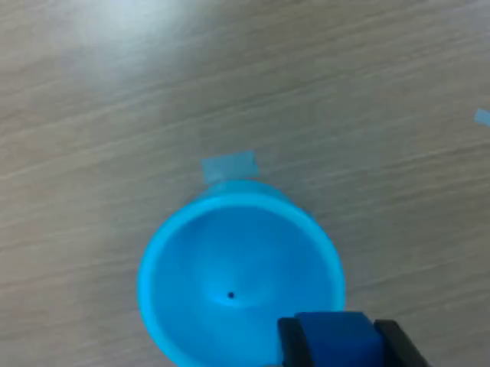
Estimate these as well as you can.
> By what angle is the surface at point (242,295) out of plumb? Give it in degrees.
70
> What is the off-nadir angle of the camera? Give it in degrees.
12
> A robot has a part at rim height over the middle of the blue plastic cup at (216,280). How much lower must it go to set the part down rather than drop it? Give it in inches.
3
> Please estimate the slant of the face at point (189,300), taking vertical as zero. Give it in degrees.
8
